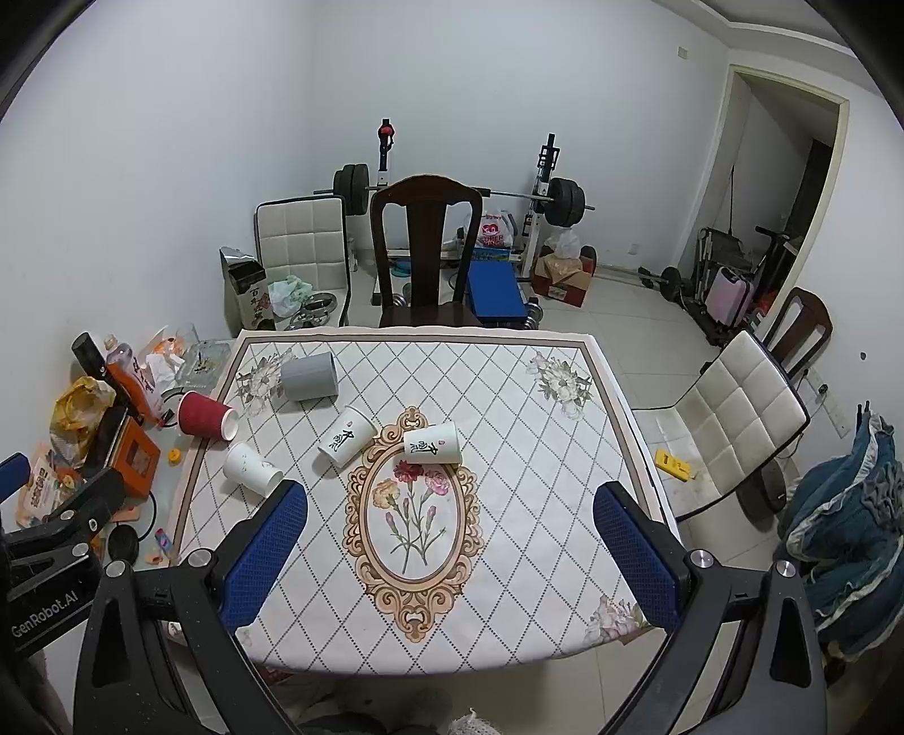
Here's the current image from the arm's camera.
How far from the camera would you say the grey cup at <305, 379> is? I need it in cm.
Around 61 centimeters.
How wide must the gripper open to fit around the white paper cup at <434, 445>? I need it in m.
Around 0.06 meters.
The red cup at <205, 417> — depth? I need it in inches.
Around 21 inches.
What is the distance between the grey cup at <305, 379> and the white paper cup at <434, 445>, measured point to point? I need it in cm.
Around 27 centimeters.
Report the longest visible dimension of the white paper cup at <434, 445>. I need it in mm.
Around 86 millimeters.
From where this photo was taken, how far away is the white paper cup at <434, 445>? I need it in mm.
Around 547 millimeters.
